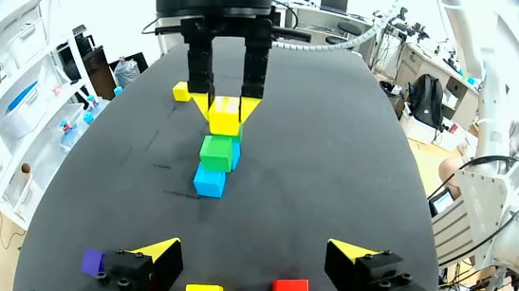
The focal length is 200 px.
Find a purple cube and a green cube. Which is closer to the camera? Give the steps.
Purple cube: at (93, 259), depth ≈ 15.1 cm
Green cube: at (217, 146), depth ≈ 21.1 cm
Depths: 15.1 < 21.1
Answer: purple cube
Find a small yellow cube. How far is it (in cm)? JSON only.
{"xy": [181, 94], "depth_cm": 35.2}
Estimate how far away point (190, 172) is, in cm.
26.2
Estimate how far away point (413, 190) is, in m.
0.24
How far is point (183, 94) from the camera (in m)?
0.35
